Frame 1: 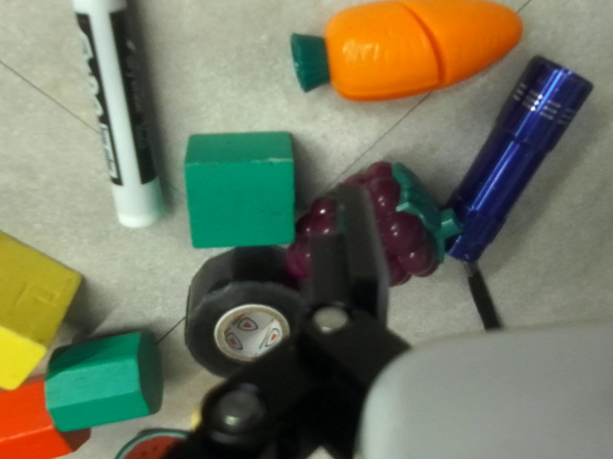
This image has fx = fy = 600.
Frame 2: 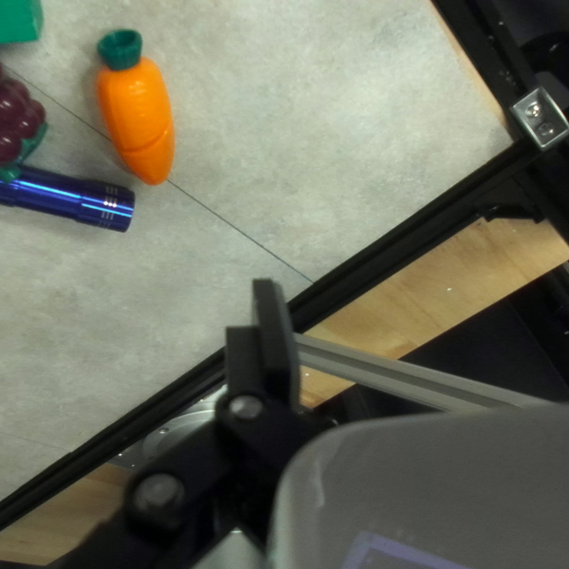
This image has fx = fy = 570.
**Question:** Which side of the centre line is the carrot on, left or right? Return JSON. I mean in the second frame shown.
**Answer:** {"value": "left"}

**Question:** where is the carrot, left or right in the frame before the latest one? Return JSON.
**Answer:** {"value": "right"}

